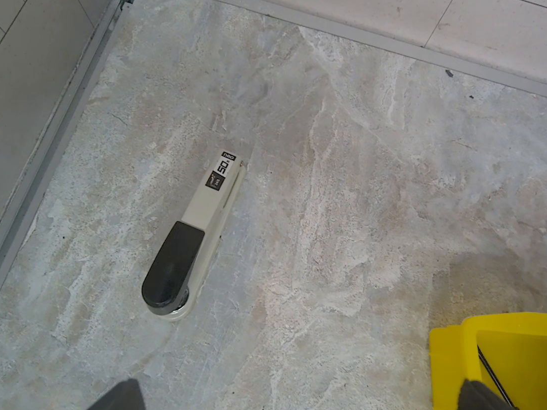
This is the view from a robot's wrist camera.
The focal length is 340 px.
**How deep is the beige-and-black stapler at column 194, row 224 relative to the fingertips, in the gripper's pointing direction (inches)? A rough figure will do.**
7 inches

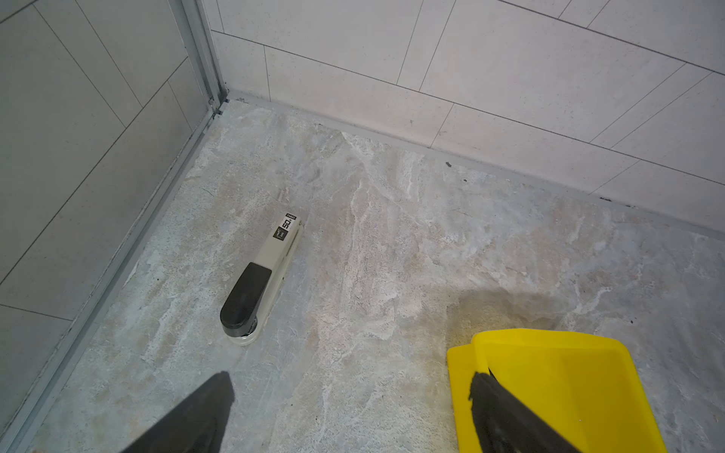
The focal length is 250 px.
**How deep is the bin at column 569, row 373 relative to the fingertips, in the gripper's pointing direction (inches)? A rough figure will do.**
6 inches

